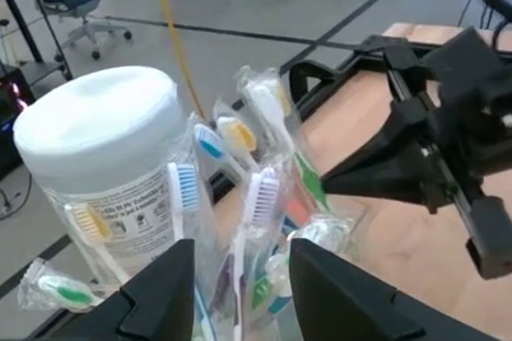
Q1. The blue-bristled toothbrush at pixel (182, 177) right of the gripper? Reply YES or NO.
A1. NO

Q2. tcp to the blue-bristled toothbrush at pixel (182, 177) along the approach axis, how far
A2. 5.0 in

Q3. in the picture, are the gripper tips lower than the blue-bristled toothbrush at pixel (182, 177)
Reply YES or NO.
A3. YES

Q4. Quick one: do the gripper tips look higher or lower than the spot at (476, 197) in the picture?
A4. lower

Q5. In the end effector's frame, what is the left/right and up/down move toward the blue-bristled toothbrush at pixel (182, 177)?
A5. left 0.8 in, down 0.9 in

